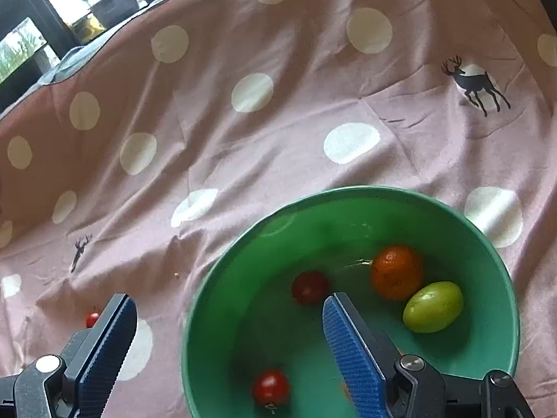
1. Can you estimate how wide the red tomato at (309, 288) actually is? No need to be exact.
31 mm
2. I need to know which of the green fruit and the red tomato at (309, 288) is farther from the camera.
The red tomato
